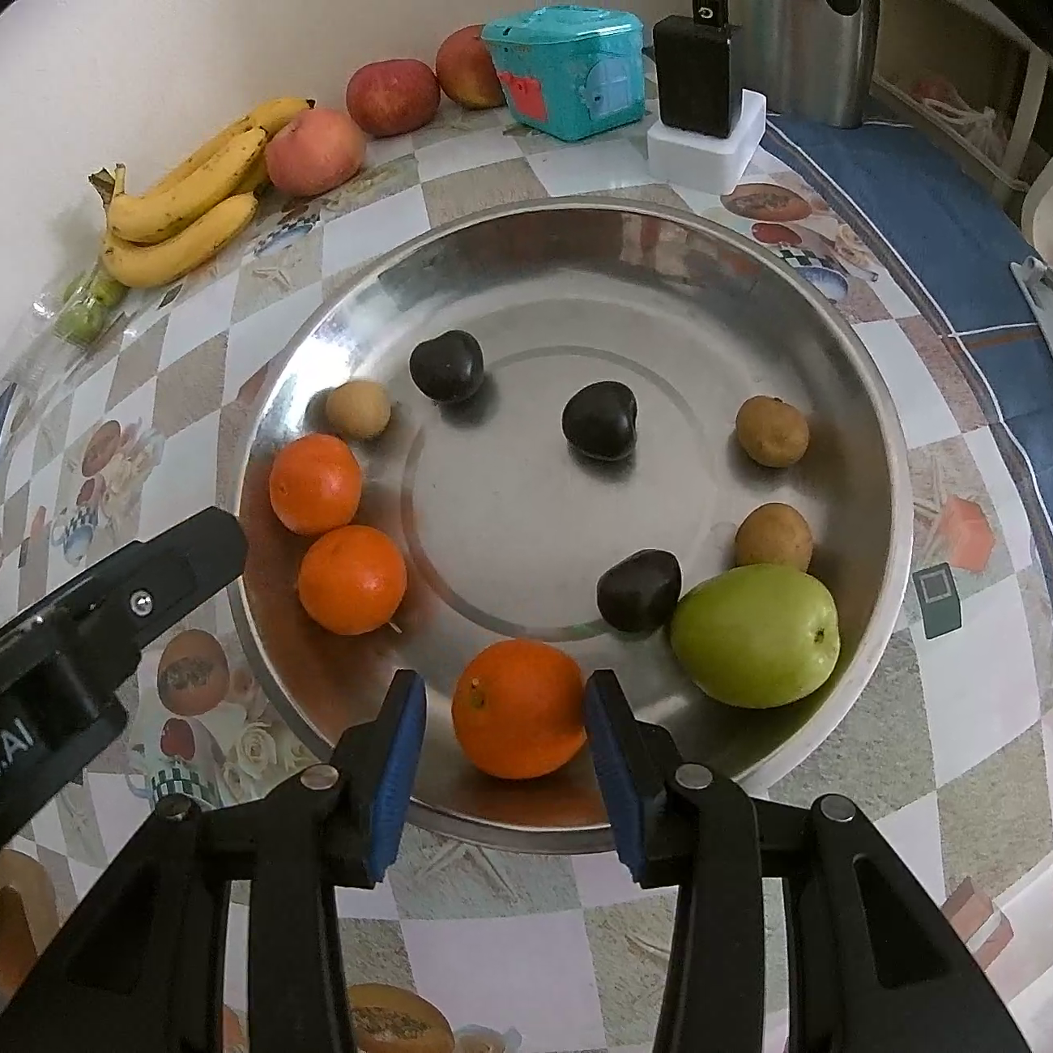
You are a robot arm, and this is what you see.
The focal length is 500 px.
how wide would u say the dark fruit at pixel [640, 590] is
2.4 cm
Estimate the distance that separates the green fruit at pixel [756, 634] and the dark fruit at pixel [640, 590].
3.8 cm
